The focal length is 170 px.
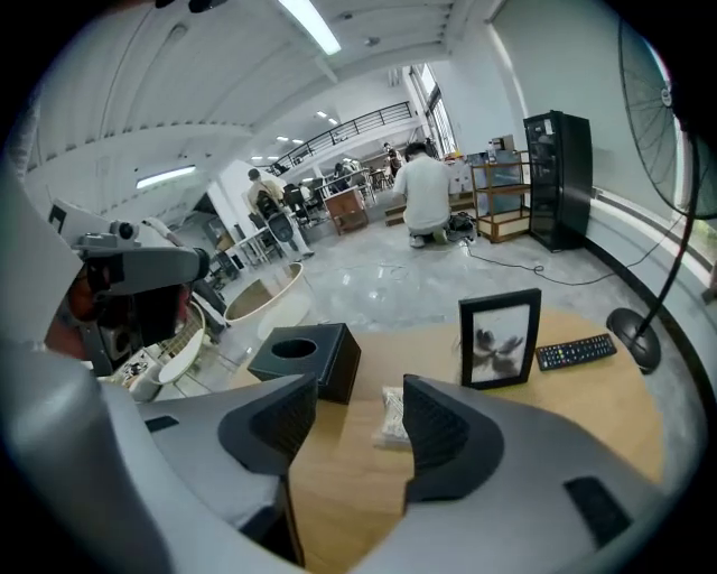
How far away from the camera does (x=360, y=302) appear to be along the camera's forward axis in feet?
4.405

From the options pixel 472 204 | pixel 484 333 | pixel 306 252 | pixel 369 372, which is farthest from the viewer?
pixel 306 252

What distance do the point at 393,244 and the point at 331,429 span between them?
201.0 centimetres

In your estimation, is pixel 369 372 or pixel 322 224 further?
pixel 322 224

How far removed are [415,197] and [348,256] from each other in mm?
1182

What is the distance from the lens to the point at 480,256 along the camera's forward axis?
1229 mm

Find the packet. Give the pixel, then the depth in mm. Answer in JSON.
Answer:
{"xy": [392, 415], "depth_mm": 245}

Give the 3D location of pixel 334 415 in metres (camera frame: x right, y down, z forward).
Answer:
(-0.049, 0.237, 0.277)

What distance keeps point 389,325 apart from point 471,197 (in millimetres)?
2866

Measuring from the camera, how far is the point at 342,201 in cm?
297.7

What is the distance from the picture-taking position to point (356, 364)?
34.3 cm

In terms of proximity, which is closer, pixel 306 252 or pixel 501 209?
pixel 501 209

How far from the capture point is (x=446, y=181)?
119.3cm

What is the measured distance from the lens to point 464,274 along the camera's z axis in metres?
1.138

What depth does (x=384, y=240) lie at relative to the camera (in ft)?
7.377

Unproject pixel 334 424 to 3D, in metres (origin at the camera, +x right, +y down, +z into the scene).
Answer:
(-0.048, 0.246, 0.263)

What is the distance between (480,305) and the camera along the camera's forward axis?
0.198 m

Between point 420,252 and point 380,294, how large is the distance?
67.6cm
